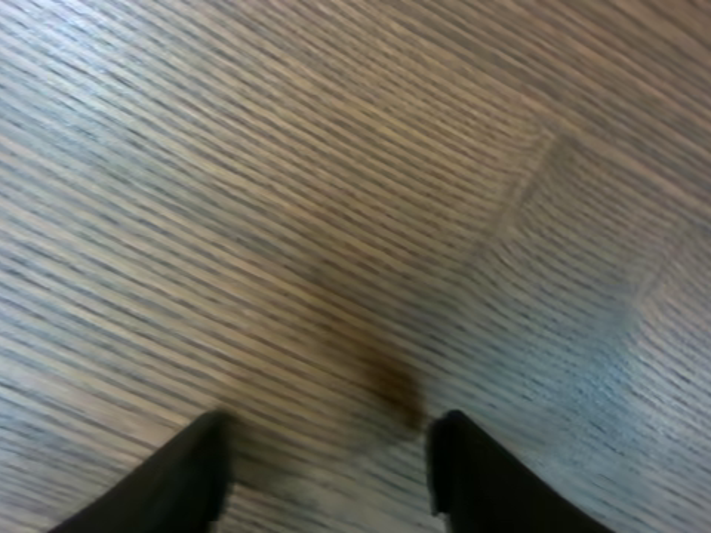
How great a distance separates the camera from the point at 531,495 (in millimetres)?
63

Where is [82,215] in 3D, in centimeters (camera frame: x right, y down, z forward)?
(-5.0, -0.9, 8.6)

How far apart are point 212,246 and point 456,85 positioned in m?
0.056

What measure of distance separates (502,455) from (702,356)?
0.220 feet

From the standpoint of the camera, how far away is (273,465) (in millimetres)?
100

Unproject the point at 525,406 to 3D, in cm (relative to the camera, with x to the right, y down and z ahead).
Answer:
(3.7, 3.0, 10.6)

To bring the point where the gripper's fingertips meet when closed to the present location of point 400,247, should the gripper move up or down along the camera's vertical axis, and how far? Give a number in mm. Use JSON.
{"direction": "up", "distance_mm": 38}

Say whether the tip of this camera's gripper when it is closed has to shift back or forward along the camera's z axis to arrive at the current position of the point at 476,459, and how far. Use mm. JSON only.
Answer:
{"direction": "back", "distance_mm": 21}

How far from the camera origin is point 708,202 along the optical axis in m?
0.104

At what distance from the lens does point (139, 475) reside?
66 mm

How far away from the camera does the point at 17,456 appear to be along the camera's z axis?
0.299ft

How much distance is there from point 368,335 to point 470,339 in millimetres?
22

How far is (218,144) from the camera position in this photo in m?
0.087

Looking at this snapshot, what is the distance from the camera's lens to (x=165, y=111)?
0.278 feet

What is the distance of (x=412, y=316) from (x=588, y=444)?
5.2 cm

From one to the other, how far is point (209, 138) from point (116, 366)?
4.7cm

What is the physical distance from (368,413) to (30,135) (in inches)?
3.27

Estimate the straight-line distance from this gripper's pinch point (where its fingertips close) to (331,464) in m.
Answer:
0.010

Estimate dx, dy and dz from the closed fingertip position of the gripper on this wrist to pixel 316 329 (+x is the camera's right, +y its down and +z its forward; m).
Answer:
(-0.003, -0.021, 0.001)

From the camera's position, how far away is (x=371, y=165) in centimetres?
9.2

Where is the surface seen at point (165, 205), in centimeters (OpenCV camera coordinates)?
(-3.5, -1.1, 8.8)

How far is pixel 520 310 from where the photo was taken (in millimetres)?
102
